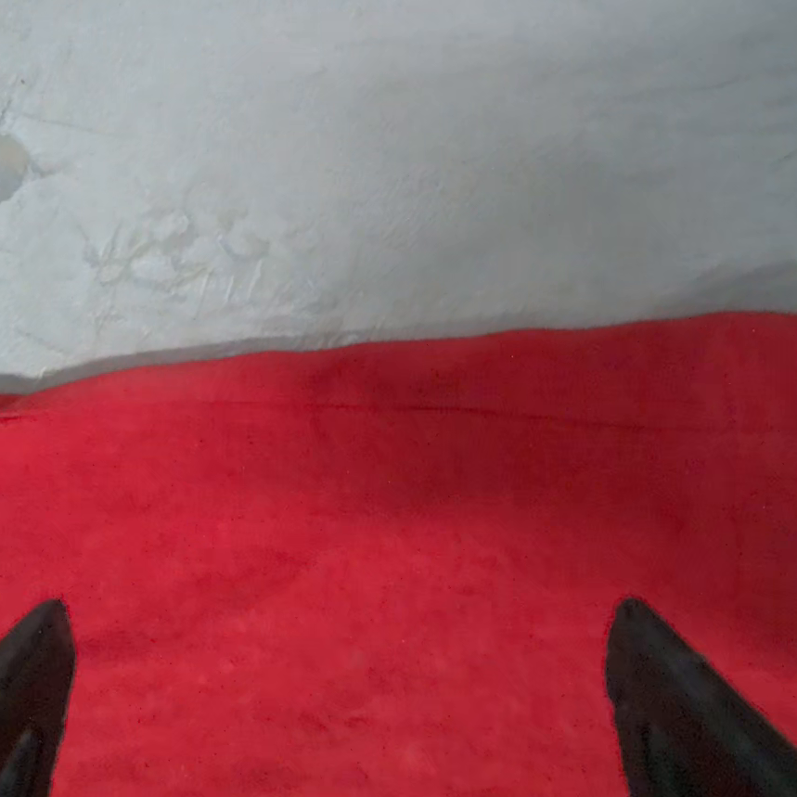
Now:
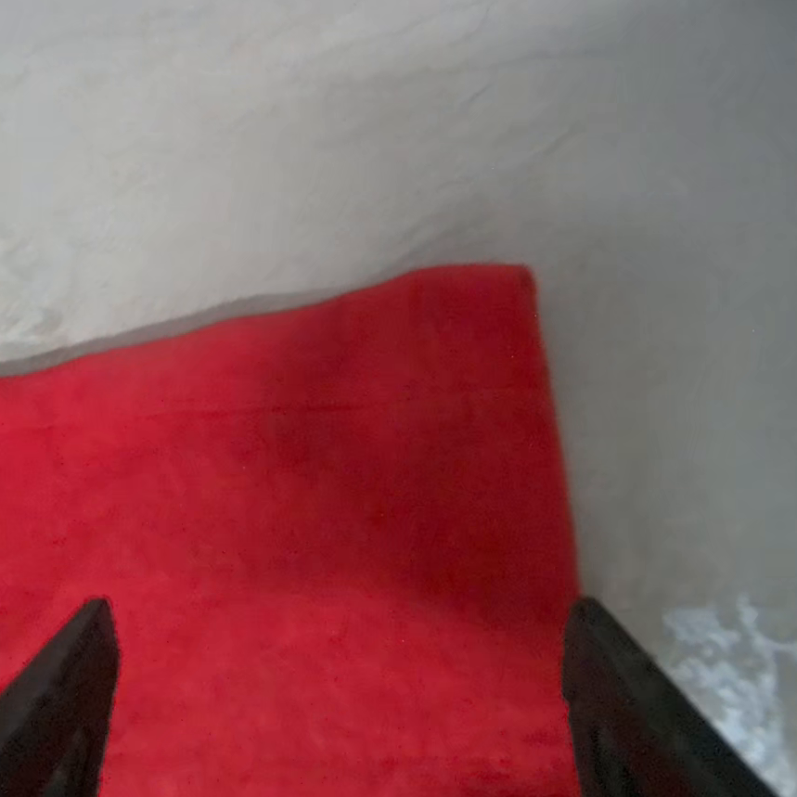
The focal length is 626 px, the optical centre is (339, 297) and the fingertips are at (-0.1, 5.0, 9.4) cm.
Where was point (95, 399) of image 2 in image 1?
[370, 384]
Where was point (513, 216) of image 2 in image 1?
out of view
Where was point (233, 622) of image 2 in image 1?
[492, 609]
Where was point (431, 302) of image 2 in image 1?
[740, 342]
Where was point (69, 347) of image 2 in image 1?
[344, 330]
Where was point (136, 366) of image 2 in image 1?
[419, 358]
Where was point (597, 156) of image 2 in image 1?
out of view
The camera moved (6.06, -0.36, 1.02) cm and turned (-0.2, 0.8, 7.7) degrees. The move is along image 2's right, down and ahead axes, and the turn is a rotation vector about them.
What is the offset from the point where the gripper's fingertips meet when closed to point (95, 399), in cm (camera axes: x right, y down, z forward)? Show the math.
Match in image 1: (370, 384)
Lens distortion: small
Without the rotation = (370, 384) rotated by (0.2, -0.8, -7.7) degrees = (372, 377)
Disparity in x = 372 - 95 = 277 px
Pixels from centre = 372 - 339 = 33 px
Depth = (focal length · move right - pixels from centre · move ahead) / disparity = (626 · 6.06 - 33 · 1.02) / 277 = (3793.56 - 33.66) / 277 = 3759.9 / 277 = 13.6 cm
Right of the camera = (x - centre x) · depth / focal length = (95 - 339) · 13.6 / 626 = -5.3 cm
Down from the camera = (y - centre y) · depth / focal length = (399 - 297) · 13.6 / 626 = 2.2 cm
Offset = (right, down, depth) - fingertips = (-5.3, 2.2, 13.6) - (-0.1, 5.0, 9.4) = (-5.2, -2.8, 4.2) cm
Is that point where the fingertips would close? no
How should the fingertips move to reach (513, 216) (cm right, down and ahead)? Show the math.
Match in image 1: out of view, so can't triangulate
Estimated depth ≈ 11.8 cm
Right of the camera = (x - centre x) · depth / focal length = (513 - 339) · 11.8 / 626 = 3.3 cm
Down from the camera = (y - centre y) · depth / focal length = (216 - 297) · 11.8 / 626 = -1.5 cm
Offset = (right, down, depth) - fingertips = (3.3, -1.5, 11.8) - (-0.1, 5.0, 9.4) = (3.4, -6.5, 2.4) cm
Is that point where the fingertips would close? no
